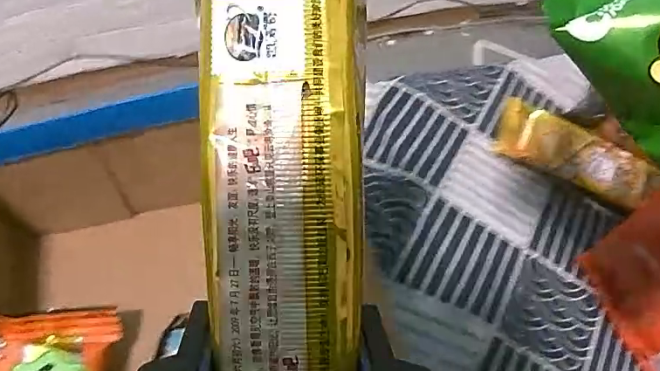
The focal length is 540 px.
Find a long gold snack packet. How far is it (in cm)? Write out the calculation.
Position in the image: (280, 290)
Opposite edges: (207, 305), (361, 305)
Span in pixels = 361 − 207 = 154 px
Actual span ≈ 2.9 cm
Distance = focal length × actual span ÷ span in pixels = 540 × 2.9 ÷ 154 = 10.2 cm
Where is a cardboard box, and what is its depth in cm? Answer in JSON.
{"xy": [75, 237], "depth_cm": 37.3}
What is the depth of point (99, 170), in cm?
33.3
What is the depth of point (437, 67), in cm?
95.1
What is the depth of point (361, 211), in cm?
10.3
